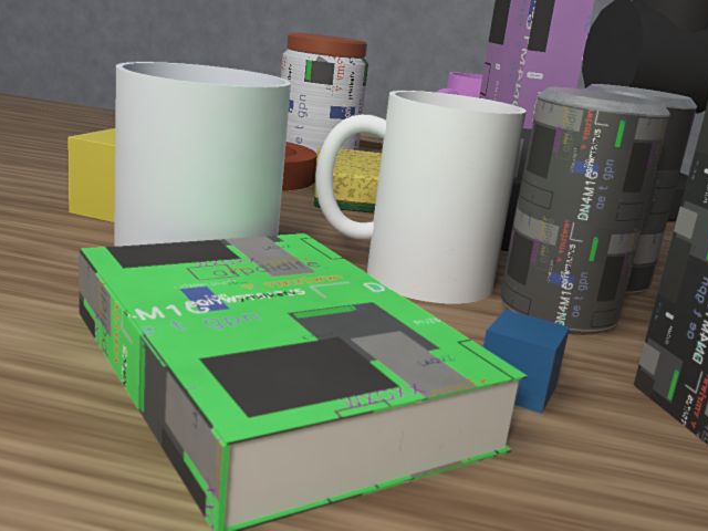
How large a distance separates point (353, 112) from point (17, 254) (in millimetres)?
369

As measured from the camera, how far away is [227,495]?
0.719 feet

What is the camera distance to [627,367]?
1.200 feet

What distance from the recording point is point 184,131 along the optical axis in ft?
1.188

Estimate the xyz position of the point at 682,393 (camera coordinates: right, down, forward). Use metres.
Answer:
(0.139, 0.054, 0.316)

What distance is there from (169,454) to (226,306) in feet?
0.222

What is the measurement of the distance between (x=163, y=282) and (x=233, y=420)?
0.112m

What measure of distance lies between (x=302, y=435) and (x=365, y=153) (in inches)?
18.39

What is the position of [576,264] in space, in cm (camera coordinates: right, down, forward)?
(11.4, 0.0, 38.2)

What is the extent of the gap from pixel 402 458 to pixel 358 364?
35mm

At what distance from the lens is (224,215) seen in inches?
14.98

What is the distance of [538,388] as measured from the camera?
31.0cm

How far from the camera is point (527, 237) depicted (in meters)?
0.395

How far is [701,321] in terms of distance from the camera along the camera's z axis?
30.6 centimetres

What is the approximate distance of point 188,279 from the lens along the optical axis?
323mm

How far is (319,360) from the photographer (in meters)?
0.265

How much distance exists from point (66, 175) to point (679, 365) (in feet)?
1.535

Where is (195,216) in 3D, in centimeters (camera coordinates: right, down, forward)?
(-7.9, -2.5, 37.6)
